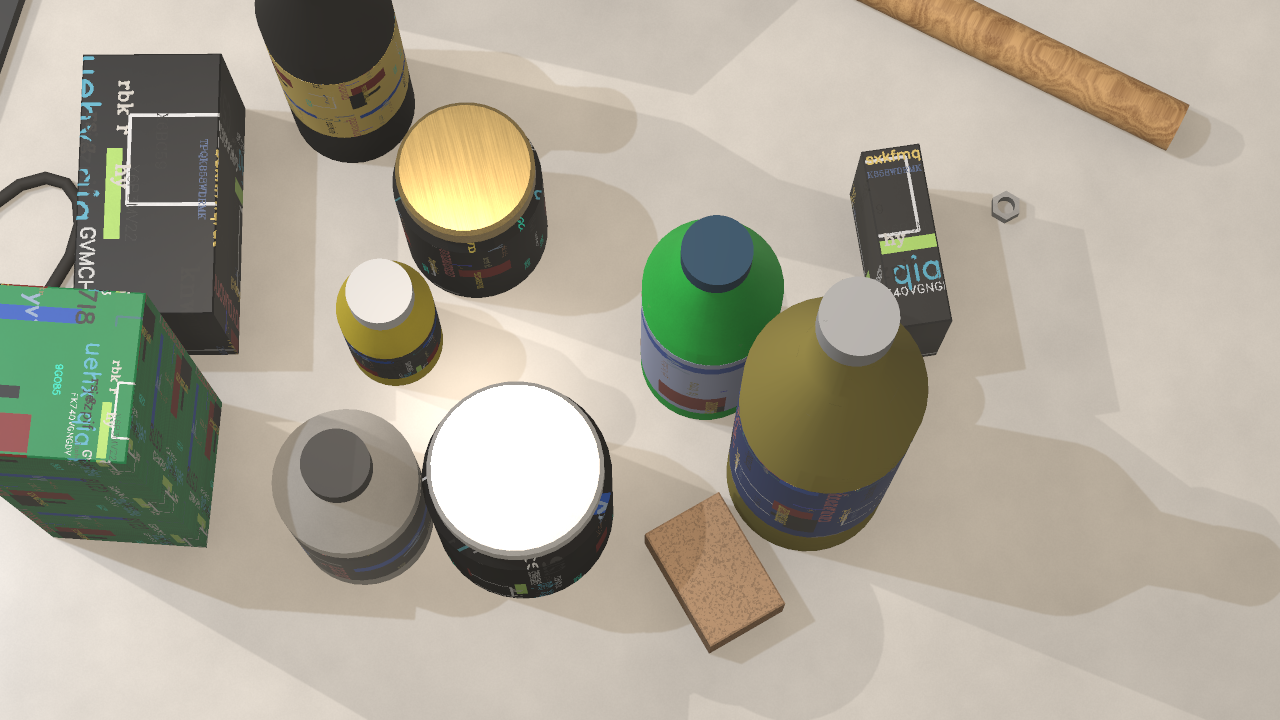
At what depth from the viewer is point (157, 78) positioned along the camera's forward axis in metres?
1.217

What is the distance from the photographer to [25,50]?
130.4 cm

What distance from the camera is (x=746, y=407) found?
107.2cm

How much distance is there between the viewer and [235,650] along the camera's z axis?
1.235 m

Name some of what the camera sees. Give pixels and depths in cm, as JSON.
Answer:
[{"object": "box", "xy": [902, 240], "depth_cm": 121.1}, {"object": "bottle", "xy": [390, 322], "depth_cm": 117.8}]

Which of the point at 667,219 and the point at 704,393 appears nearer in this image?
the point at 704,393

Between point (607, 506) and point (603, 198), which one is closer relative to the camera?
point (607, 506)

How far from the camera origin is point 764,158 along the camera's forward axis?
50.87 inches

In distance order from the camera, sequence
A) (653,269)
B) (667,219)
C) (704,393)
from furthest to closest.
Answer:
1. (667,219)
2. (704,393)
3. (653,269)

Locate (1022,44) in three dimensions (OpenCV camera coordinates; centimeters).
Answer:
(18.6, -15.3, 127.9)

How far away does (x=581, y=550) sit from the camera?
1.168 meters

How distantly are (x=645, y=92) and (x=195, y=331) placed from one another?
25.3 cm

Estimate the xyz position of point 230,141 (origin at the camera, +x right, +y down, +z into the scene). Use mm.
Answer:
(-194, -103, 1246)

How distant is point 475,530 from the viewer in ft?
3.725

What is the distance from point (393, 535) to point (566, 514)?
8.0 centimetres

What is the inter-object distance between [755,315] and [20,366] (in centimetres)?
30.6

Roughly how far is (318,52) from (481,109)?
0.081m

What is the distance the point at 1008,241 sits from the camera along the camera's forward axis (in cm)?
128.3
